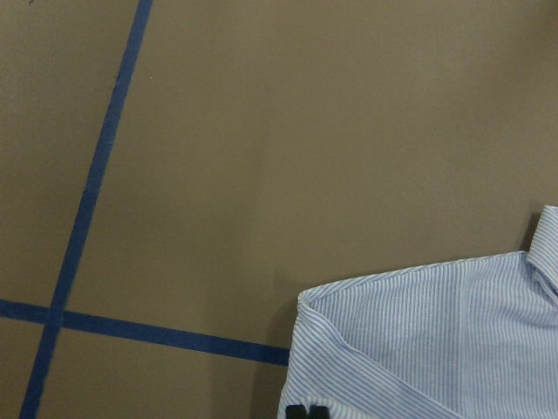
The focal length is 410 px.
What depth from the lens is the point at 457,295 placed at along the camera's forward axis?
257 mm

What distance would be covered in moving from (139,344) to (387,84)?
0.242 meters

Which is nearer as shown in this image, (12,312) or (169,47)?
(12,312)

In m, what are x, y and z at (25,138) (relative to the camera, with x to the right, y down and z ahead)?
(-0.167, -0.048, 0.266)

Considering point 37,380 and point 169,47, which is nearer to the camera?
point 37,380

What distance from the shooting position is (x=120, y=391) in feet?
0.771

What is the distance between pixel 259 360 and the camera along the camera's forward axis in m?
0.244

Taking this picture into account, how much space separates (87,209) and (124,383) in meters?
0.108

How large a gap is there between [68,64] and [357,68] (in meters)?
0.204

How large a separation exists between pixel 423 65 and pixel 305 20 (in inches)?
3.67

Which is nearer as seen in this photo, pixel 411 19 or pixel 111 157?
pixel 111 157

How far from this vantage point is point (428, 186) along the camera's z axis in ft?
0.911

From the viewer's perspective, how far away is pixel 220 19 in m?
0.297

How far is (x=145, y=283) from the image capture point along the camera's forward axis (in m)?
0.250

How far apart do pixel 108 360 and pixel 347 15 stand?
0.288 meters

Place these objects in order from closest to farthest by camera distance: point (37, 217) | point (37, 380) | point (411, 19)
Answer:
1. point (37, 380)
2. point (37, 217)
3. point (411, 19)

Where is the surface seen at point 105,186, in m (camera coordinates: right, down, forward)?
(-0.112, -0.016, 0.262)

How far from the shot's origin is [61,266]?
0.249 m

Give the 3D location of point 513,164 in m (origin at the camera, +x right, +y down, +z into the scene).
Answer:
(0.165, -0.033, 0.285)

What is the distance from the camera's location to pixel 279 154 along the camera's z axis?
0.276 m

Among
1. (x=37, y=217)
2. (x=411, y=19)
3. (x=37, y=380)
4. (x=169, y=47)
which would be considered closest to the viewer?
(x=37, y=380)

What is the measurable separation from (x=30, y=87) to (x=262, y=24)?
168 millimetres

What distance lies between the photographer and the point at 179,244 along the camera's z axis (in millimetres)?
257
